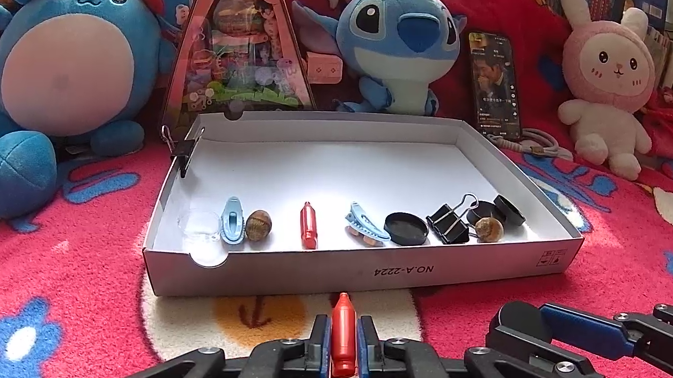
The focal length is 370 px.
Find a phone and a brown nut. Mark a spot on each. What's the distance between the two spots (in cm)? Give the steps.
Phone: pixel (493, 84), depth ≈ 47.1 cm
Brown nut: pixel (257, 224), depth ≈ 23.6 cm
Difference across the image ≈ 33.9 cm
Depth difference = 47.1 - 23.6 = 23.5 cm
Total distance = √(difference across the image² + depth difference²) = √(33.9² + 23.5²) = 41.2 cm
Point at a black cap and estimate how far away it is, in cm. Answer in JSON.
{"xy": [404, 227], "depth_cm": 27.7}
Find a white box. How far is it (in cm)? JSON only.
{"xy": [362, 269], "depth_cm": 20.8}
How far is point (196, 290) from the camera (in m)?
0.20
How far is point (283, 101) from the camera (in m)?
0.38
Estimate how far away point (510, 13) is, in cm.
44.0
